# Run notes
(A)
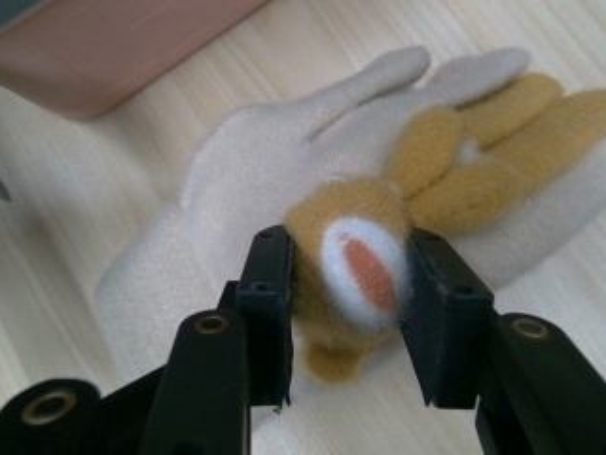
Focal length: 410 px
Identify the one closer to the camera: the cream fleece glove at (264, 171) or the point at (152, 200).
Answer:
the cream fleece glove at (264, 171)
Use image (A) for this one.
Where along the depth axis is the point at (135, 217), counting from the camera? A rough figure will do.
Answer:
8 inches
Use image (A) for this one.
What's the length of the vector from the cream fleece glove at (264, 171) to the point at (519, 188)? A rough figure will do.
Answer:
2 inches
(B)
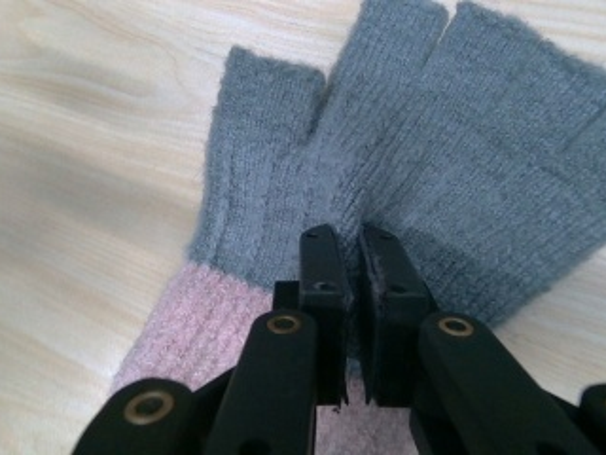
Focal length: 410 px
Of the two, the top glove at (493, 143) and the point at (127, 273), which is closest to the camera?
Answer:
the top glove at (493, 143)
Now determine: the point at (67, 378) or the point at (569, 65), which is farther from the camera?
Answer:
the point at (67, 378)
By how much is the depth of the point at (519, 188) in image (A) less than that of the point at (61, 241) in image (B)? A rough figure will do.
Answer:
4 inches
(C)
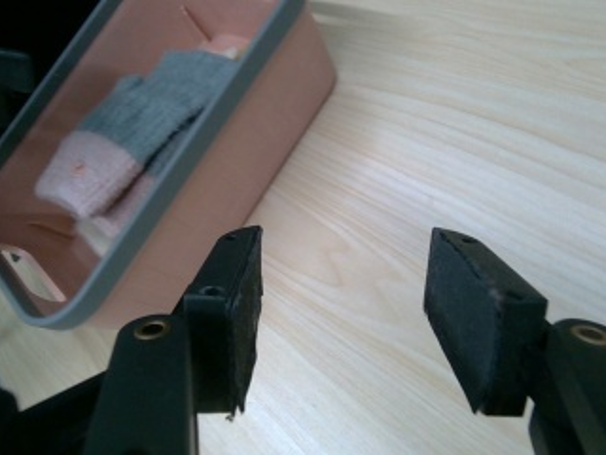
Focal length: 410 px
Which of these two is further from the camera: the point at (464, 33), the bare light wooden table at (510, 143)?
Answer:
the point at (464, 33)
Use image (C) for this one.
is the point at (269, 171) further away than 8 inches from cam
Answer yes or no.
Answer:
yes
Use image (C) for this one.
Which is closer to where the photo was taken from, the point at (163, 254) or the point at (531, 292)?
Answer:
the point at (531, 292)
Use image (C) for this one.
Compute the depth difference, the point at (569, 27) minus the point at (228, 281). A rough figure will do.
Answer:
7 inches
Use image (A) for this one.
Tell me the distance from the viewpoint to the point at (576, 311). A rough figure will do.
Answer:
7 inches
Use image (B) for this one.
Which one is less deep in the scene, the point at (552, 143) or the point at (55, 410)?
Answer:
the point at (552, 143)
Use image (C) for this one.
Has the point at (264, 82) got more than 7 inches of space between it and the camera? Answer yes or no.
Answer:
yes
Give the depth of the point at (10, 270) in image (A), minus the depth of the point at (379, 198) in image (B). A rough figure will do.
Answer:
4 inches
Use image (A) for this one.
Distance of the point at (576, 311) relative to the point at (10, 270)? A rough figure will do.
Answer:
10 inches
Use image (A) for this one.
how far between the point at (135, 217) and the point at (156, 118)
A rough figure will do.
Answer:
2 inches
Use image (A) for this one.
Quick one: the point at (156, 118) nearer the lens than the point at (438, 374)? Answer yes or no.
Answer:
no
